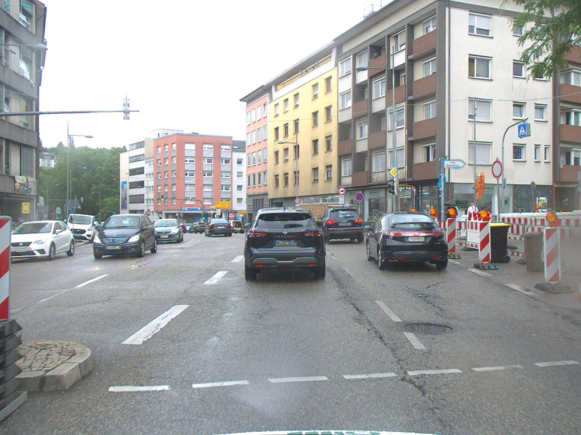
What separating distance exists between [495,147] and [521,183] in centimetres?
347

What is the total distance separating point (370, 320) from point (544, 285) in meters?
4.99

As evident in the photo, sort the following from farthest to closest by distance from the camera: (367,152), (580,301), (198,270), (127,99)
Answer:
1. (367,152)
2. (127,99)
3. (198,270)
4. (580,301)

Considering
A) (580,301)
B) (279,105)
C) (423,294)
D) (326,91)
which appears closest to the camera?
(580,301)

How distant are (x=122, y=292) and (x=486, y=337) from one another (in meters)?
7.22

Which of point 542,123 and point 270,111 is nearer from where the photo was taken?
point 542,123

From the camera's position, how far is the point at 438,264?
567 inches

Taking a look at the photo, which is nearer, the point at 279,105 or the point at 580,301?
the point at 580,301

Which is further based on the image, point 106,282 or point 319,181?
point 319,181

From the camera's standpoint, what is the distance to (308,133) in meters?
62.1

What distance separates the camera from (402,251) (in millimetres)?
14375

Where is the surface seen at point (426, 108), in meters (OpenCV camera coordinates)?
(10.03, -7.68, 42.82)

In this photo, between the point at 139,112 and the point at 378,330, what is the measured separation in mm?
18582

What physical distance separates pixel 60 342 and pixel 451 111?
124ft

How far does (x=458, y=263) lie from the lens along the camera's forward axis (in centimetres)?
1642

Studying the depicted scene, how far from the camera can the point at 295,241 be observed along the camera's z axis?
40.5 feet

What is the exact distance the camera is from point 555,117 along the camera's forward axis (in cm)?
4378

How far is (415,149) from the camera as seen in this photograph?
44.0 meters

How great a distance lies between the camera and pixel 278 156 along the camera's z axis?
232ft

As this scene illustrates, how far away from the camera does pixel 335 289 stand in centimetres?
1213

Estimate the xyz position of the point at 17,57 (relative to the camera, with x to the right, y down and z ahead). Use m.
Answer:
(-2.76, -1.54, 5.98)

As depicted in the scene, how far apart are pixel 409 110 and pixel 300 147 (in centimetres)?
2170

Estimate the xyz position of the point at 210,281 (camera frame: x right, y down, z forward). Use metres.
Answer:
(-1.78, 1.36, 12.99)
